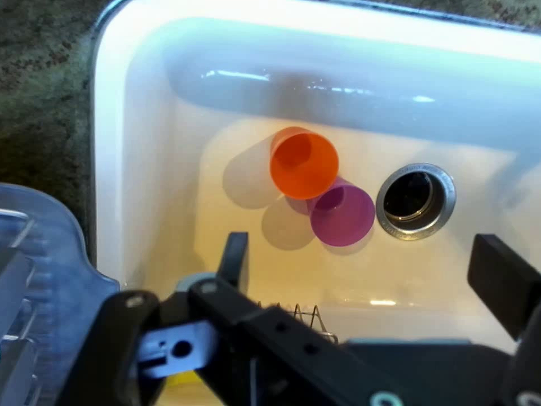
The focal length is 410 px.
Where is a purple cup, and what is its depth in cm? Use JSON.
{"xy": [343, 219], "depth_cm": 47.7}
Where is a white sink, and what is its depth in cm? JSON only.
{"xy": [109, 146], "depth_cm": 31.7}
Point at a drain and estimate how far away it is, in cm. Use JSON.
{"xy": [416, 201], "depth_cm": 55.0}
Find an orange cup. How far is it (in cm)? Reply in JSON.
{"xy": [305, 164], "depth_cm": 45.7}
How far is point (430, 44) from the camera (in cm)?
31.3
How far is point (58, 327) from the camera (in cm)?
29.9
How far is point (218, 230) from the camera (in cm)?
54.4
